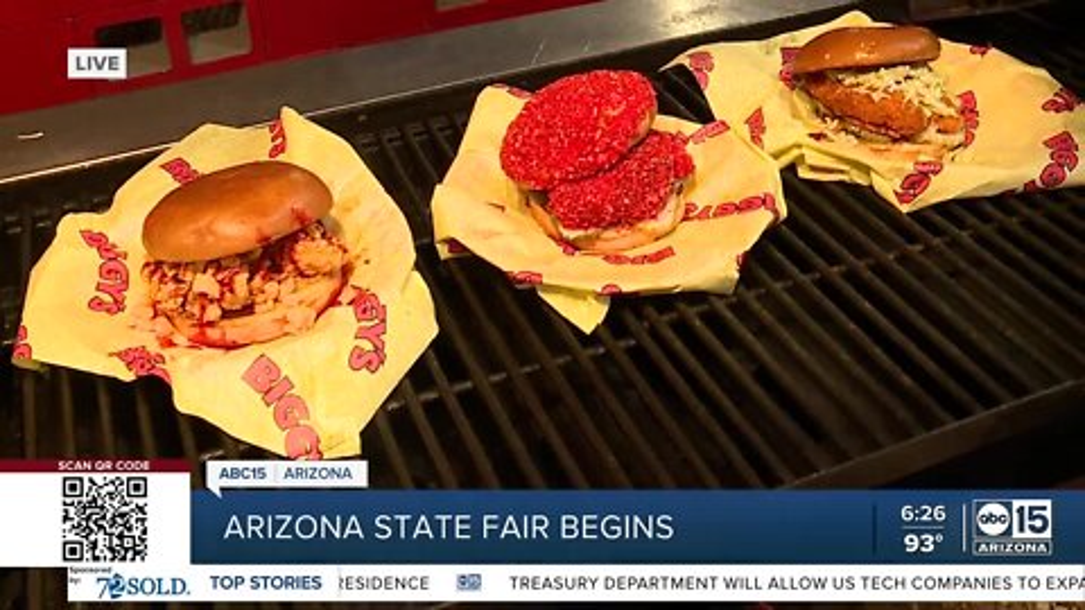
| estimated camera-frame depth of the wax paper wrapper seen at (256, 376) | 1.020 meters |
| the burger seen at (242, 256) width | 0.118 meters |
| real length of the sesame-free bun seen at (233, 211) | 0.111 meters |
